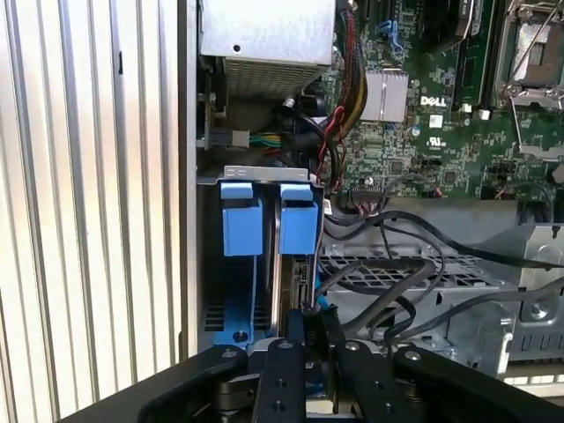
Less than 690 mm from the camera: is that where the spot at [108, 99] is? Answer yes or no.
Yes.

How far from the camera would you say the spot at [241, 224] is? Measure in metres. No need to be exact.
Its depth is about 0.18 m.

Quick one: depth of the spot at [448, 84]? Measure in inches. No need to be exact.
About 13 in.

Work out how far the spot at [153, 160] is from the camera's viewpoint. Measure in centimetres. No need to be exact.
Roughly 31 cm.

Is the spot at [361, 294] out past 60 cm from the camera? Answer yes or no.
No.

